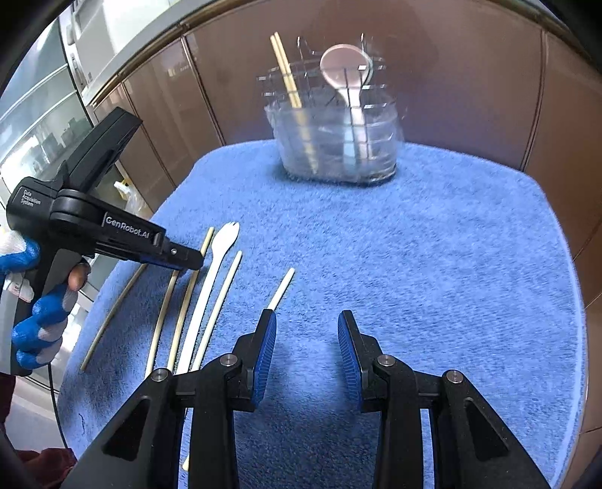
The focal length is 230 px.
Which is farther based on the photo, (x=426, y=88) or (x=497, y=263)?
(x=426, y=88)

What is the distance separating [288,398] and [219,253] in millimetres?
152

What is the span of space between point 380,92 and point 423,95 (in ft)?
0.367

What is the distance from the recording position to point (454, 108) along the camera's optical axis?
0.738ft

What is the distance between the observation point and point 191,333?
6.80 inches

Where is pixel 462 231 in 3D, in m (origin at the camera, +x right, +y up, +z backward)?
(0.150, 0.024, -0.186)

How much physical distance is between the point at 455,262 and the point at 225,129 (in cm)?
44.4

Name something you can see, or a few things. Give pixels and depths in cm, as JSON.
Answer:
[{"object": "pale pink spoon", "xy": [344, 75], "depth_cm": 17.9}, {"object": "blue towel", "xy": [414, 256], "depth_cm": 18.2}]

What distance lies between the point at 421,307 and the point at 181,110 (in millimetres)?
536

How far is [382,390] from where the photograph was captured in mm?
61

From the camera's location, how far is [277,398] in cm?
13.4

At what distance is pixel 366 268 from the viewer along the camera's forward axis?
0.184m

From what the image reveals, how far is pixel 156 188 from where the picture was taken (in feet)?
2.068

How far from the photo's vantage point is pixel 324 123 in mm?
207

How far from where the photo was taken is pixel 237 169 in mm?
328

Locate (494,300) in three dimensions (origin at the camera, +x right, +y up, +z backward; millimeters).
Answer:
(153, -36, -140)

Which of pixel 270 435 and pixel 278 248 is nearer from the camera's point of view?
pixel 270 435

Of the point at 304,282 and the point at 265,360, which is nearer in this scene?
the point at 265,360
